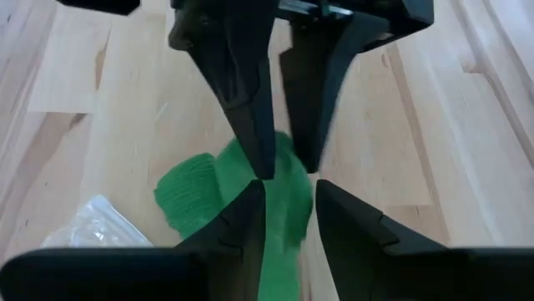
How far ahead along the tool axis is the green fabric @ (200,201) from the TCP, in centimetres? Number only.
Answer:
2.8
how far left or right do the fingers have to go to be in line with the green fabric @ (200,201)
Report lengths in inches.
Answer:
1.8 to the left
